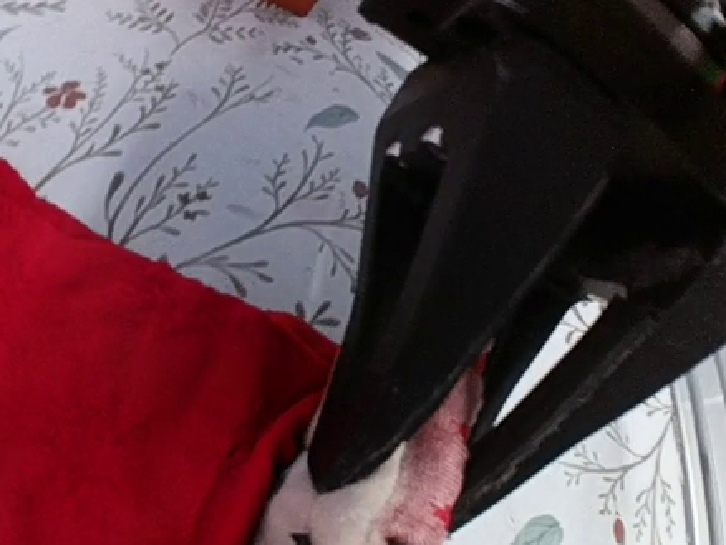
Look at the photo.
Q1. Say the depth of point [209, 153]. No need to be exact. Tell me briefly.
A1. Approximately 6 inches.

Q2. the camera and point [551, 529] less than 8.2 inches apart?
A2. yes

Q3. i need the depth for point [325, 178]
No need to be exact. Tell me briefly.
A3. Roughly 7 inches from the viewpoint.

